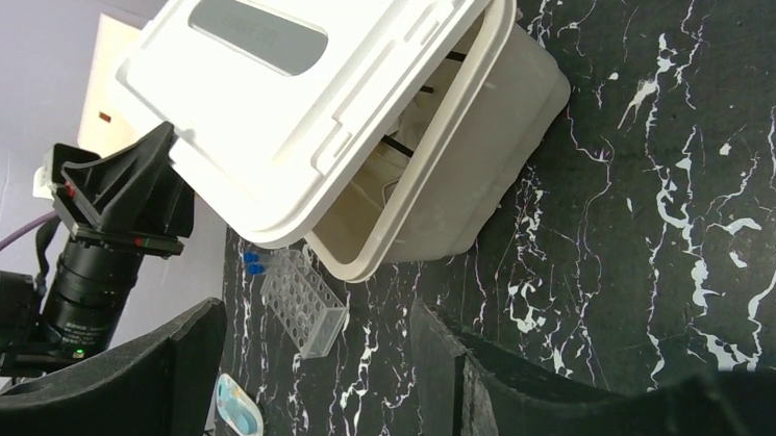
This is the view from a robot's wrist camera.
**Question:** How much further along its pointing direction must the tool tip go to reach the level of the lid at <281, 80>? Measure in centimeters.
**Answer:** 17.8 cm

**Question:** How much further along its pointing direction must the tool tip go to reach the level of the cream rectangular plastic bin at <505, 98>? Measure in centimeters.
**Answer:** 17.2 cm

**Question:** Give me the side offset to the cream rectangular plastic bin at <505, 98>, measured from the fingertips. Measure in centimeters.
**Answer:** 11.4 cm right

**Question:** Looking down from my wrist, is the lid at <281, 80> off to my left? Write 1 for yes and 0 for no.
**Answer:** 1

